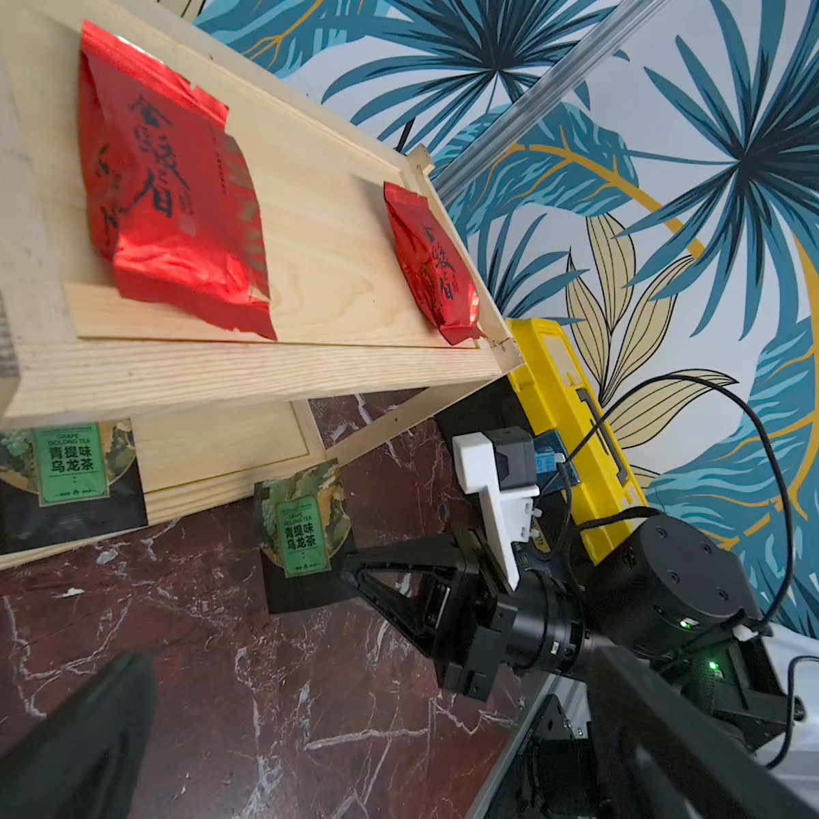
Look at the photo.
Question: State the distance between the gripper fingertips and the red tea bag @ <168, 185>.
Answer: About 14.0cm.

